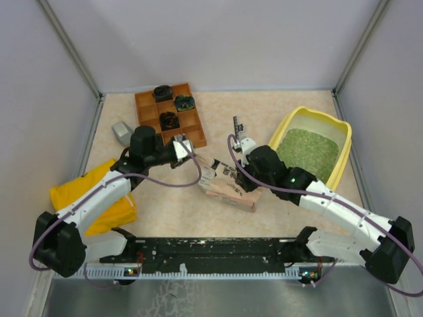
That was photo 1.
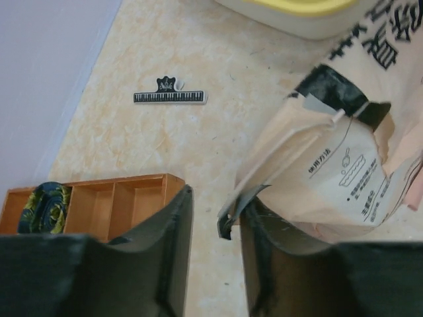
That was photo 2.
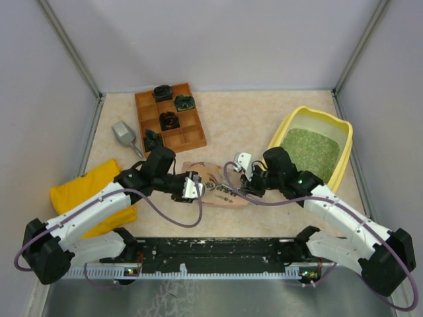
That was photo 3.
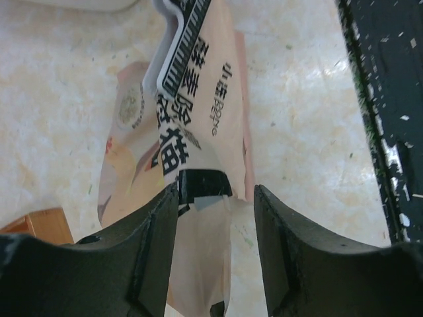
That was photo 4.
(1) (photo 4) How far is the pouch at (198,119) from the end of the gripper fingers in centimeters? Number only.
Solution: 7.4
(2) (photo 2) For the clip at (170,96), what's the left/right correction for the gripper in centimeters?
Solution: 7.7 to the left
